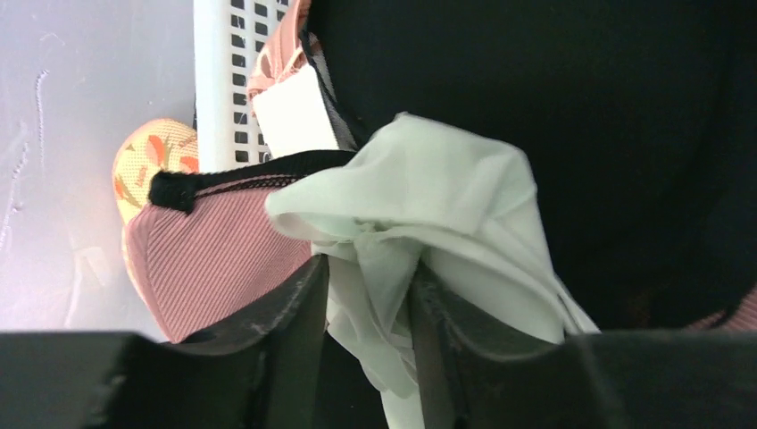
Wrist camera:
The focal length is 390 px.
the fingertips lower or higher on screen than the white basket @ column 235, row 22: lower
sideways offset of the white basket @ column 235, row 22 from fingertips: left 76 mm
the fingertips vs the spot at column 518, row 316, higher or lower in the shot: higher
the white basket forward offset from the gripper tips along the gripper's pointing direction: 140 mm
